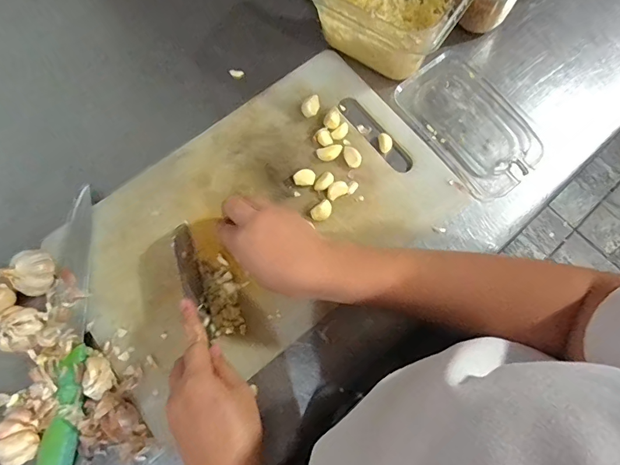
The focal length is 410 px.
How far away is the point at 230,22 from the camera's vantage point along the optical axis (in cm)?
52.1

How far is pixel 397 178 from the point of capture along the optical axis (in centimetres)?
44.8

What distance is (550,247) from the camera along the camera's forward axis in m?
1.338

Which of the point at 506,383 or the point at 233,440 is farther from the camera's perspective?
the point at 233,440

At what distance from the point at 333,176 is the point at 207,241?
0.151m

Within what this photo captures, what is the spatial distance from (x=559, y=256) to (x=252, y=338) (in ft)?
4.228

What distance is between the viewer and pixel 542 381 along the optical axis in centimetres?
19.5

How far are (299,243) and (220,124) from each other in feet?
0.679

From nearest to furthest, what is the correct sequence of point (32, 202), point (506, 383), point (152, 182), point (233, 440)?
point (506, 383) → point (233, 440) → point (152, 182) → point (32, 202)

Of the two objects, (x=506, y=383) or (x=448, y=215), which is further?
(x=448, y=215)

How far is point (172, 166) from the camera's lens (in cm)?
45.5

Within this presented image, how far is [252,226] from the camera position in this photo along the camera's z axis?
1.209 feet

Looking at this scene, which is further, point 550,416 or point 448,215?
point 448,215

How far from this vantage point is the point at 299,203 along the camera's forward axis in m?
0.446

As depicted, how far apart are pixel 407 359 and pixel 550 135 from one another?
561 millimetres

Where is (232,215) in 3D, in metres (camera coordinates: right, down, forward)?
(-0.072, -0.016, 0.383)

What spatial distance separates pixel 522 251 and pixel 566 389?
4.238 ft

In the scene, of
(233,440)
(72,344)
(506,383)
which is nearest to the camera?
(506,383)

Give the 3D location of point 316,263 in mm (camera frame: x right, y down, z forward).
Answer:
(6, 25, 337)

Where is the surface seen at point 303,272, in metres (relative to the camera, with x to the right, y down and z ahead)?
(-0.005, 0.034, 0.339)

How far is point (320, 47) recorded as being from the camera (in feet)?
1.625

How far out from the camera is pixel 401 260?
0.326m

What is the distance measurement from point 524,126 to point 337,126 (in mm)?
216
